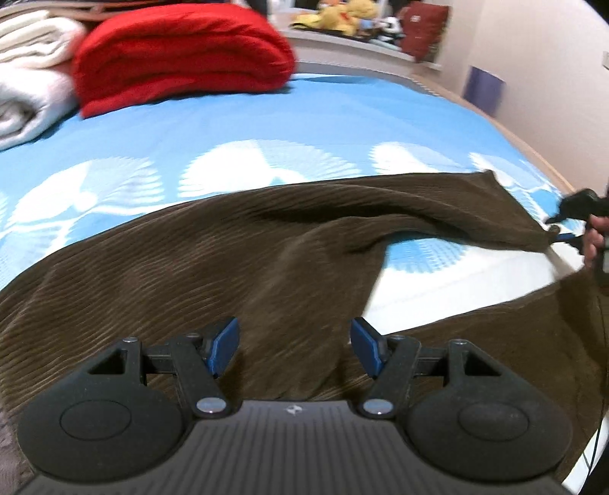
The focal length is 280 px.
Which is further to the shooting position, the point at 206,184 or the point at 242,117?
the point at 242,117

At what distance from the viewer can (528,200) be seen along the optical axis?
19.03 inches

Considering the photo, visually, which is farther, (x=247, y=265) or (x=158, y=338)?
(x=247, y=265)

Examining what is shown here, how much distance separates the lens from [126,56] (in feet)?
1.365

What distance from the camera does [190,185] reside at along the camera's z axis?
1.103 feet

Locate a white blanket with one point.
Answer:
[27,88]

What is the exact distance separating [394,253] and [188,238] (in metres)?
0.204

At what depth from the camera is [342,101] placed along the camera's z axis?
65.2 cm

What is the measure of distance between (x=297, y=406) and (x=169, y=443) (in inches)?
1.23

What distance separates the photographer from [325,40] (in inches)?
37.23

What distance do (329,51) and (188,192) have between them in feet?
3.500

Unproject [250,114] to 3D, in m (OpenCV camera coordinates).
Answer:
(-0.095, -0.288, 0.519)

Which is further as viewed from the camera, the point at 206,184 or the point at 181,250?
the point at 206,184

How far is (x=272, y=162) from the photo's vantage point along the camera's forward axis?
395mm

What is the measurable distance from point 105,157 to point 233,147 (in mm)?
218

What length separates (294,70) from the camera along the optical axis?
623 millimetres

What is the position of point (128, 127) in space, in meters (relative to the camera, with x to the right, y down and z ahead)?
(-0.330, -0.252, 0.441)

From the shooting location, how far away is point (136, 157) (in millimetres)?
369

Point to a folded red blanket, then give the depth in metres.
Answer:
[183,57], 0.482 metres
